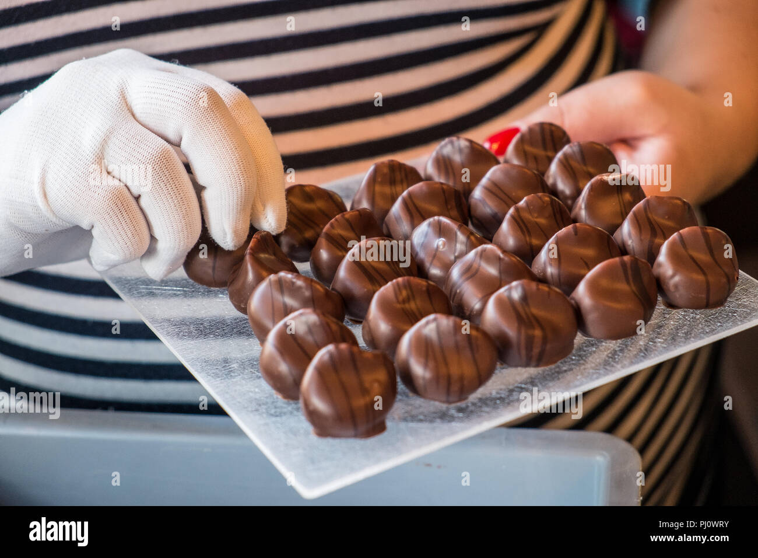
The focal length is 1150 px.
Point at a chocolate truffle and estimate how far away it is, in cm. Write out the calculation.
Position in the image: (348, 391)
Edges: (311, 424), (387, 356)
Apparent span = √((387 - 311)² + (424 - 356)²) = 102 px
Real span ≈ 3.0 cm
Distance from the camera = focal length · real span / apparent span = 1150 · 3.0 / 102 = 33.8 cm
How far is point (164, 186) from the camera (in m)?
0.380
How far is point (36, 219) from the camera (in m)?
0.394
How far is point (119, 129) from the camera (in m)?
0.381
